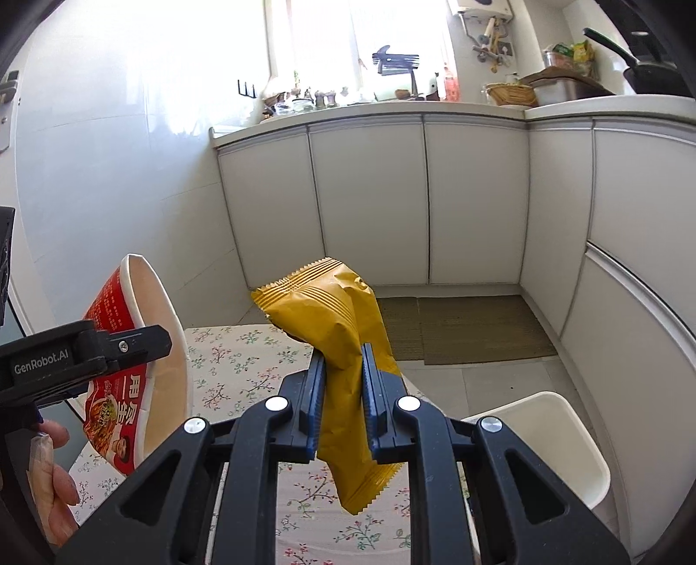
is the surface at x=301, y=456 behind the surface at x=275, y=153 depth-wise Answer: no
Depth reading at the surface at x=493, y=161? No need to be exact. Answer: 30 in
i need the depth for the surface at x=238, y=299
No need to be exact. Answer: 45 in
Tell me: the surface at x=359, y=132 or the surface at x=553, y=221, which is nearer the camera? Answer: the surface at x=553, y=221
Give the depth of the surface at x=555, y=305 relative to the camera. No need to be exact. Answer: 26 in
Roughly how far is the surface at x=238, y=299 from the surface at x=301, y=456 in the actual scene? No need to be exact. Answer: 46 in
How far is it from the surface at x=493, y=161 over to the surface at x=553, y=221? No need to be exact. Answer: 12 in
